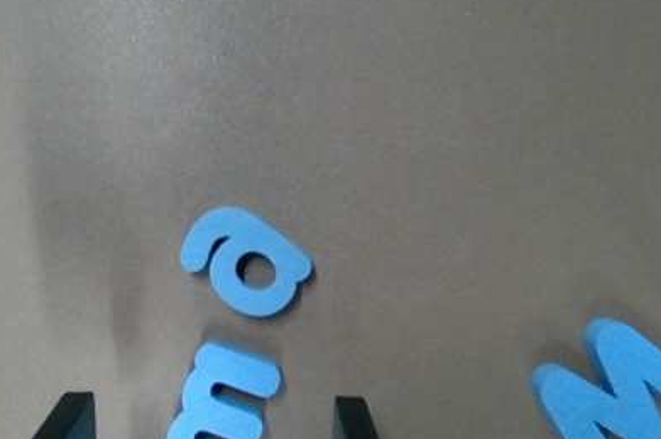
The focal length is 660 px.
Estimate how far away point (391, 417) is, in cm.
18.1
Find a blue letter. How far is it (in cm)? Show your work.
Position in the image: (232, 233)
Opposite edges: (194, 224), (293, 298)
Apparent size = √((293 − 194)² + (298 − 224)²) = 124 px
Physical size ≈ 3.3 cm
Distance = focal length × physical size / apparent size = 660 × 3.3 / 124 = 17.6 cm
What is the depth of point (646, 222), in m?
0.179
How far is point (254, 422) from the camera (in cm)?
17.6
